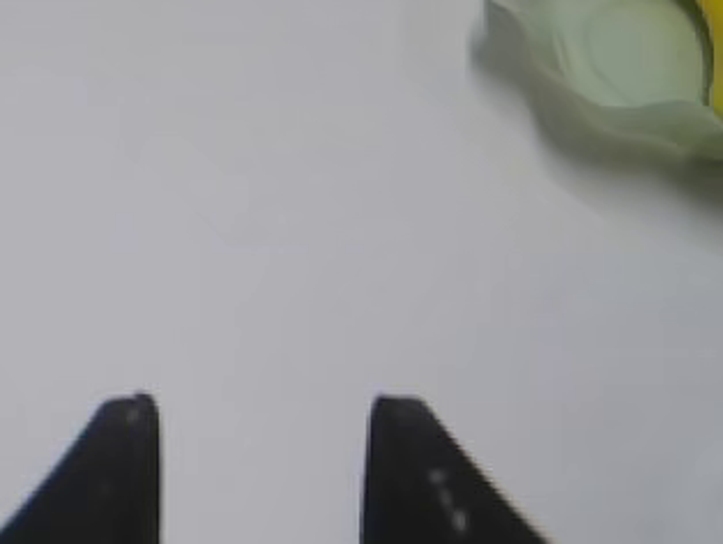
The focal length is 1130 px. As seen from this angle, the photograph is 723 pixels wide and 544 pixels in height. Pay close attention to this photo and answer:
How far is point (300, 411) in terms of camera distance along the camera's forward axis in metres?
0.403

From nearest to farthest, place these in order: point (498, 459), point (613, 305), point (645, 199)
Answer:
point (498, 459), point (613, 305), point (645, 199)

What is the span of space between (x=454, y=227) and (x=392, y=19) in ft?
0.432

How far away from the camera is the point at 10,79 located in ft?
1.575

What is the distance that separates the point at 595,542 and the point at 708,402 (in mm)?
77

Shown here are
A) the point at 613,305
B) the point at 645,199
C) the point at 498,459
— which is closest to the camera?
the point at 498,459

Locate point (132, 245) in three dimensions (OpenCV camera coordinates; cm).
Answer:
(-8.9, -1.0, 43.5)

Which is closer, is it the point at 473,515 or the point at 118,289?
the point at 473,515

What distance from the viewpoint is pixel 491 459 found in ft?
1.329

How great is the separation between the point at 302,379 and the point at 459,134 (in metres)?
0.150

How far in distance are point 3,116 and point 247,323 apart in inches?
5.73

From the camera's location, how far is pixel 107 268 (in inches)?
16.79

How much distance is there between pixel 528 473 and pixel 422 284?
0.083 m

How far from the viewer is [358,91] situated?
0.511 m

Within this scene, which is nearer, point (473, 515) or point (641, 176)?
point (473, 515)

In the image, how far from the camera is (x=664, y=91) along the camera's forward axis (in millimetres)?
542

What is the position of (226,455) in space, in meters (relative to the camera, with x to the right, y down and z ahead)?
(-0.046, 0.062, 0.387)

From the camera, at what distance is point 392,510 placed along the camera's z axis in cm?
10.2

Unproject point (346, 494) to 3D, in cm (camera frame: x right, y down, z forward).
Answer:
(-0.6, 7.4, 38.7)

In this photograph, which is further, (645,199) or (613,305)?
(645,199)

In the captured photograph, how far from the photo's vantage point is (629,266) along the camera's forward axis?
1.546 ft

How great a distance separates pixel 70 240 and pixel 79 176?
0.113 ft

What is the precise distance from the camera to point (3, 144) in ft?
1.498
